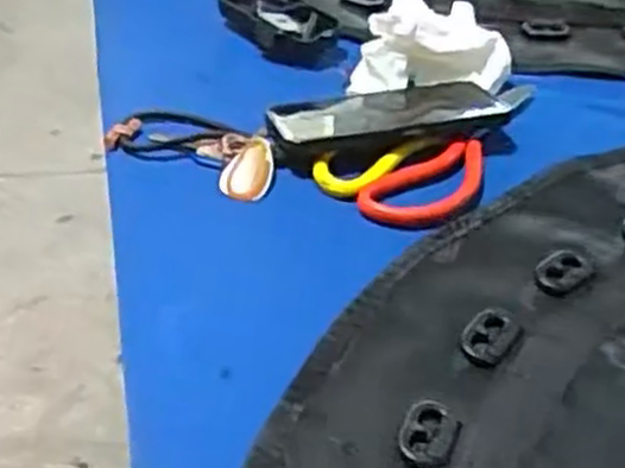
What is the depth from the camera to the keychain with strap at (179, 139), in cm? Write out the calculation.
Edges: (105, 131), (275, 177)
True size across the view ≈ 12.1 cm
Apparent size = √((275 − 105)² + (177 − 131)²) = 176 px
Focal length ≈ 870 px
Depth = focal length × true size / apparent size = 870 × 12.1 / 176 = 59.8 cm
